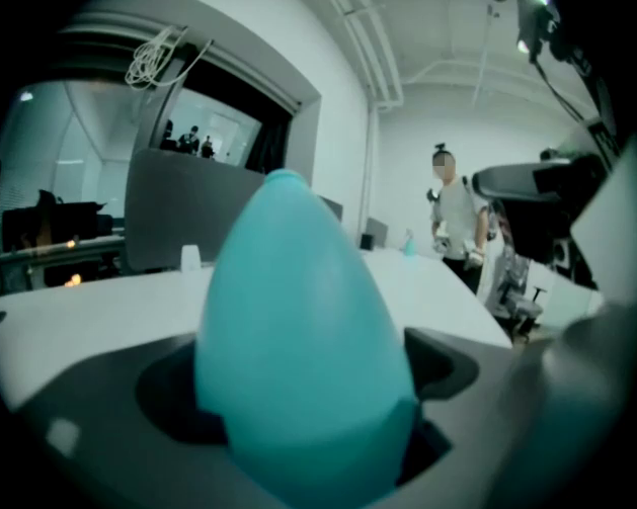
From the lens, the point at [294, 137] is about eighty-seven centimetres away.
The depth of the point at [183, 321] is thirteen centimetres.
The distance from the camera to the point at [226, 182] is thirty centimetres.
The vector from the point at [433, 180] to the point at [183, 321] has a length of two hundred twenty-eight centimetres.
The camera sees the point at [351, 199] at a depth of one hundred forty-five centimetres.
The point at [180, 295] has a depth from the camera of eighteen centimetres.
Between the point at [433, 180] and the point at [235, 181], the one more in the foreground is the point at [235, 181].
